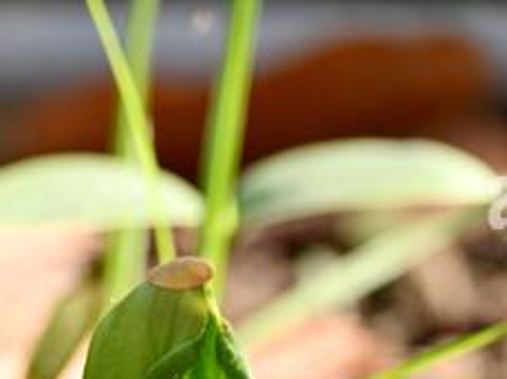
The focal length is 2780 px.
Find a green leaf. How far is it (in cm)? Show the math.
Location: (362, 179)
Endpoints: (241, 188), (492, 172)
Apparent size = sqrt((492 - 241)^2 + (188 - 172)^2) = 252 px
Real size ≈ 4.1 cm
Depth = focal length * real size / apparent size = 2780 * 4.1 / 252 = 45.2 cm
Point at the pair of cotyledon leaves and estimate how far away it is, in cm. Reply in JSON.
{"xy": [166, 364], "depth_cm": 35.3}
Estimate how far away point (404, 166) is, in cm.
45.1
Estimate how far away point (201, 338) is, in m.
0.355
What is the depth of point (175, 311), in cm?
35.2
